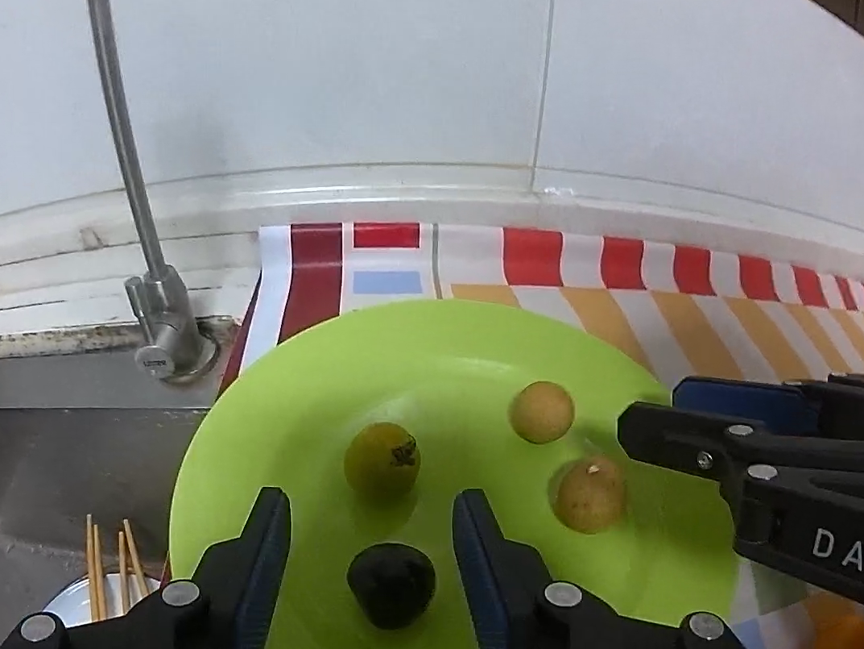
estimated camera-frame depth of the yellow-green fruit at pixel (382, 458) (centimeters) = 17.3
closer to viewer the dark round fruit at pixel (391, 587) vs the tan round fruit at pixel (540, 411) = dark round fruit
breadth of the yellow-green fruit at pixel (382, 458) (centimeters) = 2.8
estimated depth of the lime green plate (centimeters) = 23.6
